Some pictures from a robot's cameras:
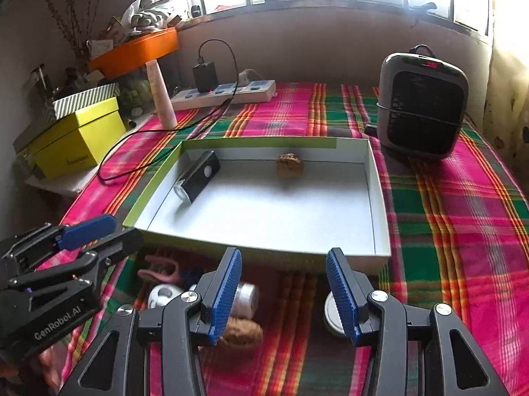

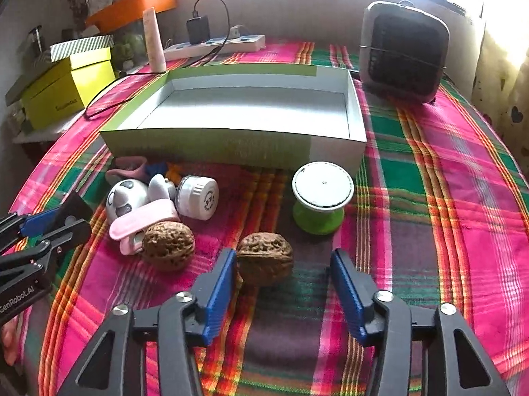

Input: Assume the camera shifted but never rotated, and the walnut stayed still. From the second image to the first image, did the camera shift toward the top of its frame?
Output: No
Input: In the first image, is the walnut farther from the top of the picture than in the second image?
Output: No
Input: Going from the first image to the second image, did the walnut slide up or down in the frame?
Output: Down
